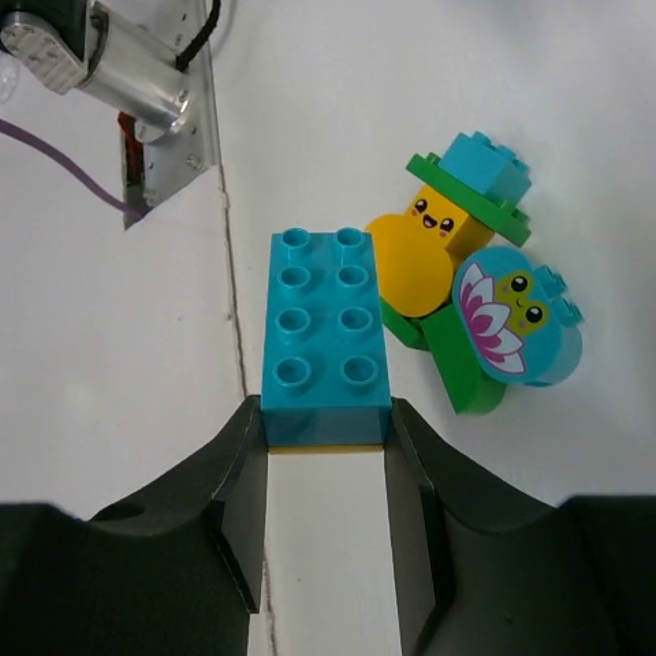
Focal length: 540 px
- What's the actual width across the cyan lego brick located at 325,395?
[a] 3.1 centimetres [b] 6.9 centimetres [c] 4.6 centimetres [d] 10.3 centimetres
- [a]
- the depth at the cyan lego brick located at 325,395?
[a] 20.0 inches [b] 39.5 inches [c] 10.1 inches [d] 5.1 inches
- [d]
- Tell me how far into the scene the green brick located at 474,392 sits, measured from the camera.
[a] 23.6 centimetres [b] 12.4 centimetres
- [a]
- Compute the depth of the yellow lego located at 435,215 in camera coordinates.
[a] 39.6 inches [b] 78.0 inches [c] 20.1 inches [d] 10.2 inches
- [d]
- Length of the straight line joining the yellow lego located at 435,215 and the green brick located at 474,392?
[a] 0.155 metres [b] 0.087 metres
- [b]
